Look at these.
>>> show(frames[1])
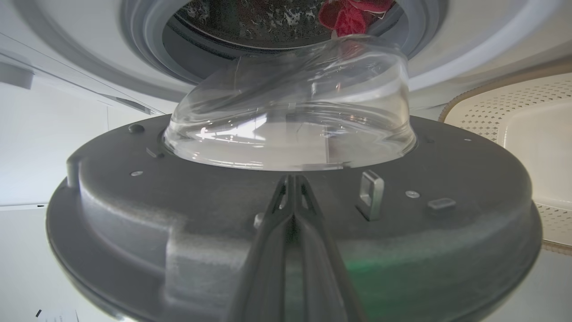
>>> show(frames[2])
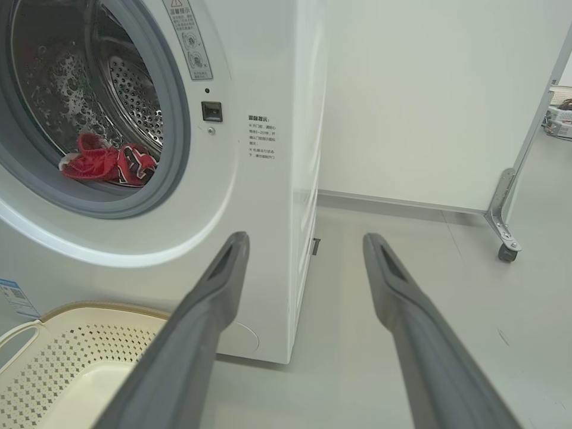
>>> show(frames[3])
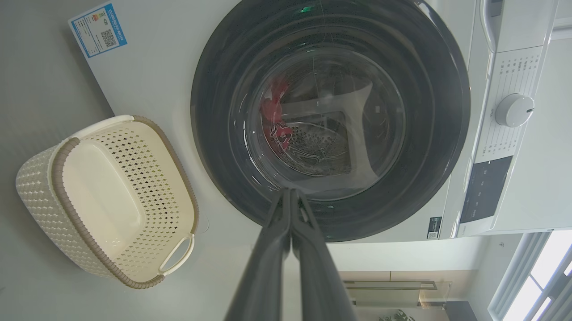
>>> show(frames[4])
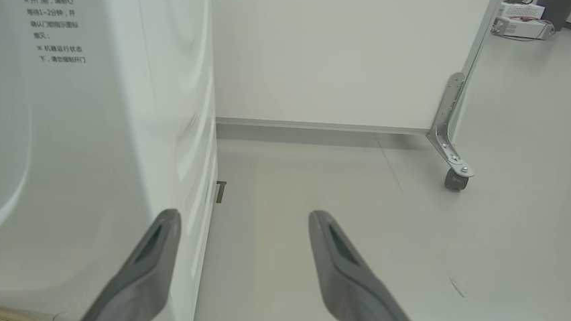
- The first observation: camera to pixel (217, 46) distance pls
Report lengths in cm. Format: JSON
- {"result_cm": 31.5}
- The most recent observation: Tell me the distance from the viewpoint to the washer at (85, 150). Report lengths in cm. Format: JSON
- {"result_cm": 21.4}
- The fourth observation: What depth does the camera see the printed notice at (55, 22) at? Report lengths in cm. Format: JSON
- {"result_cm": 16.8}
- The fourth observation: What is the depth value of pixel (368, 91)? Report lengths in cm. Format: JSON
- {"result_cm": 86.1}
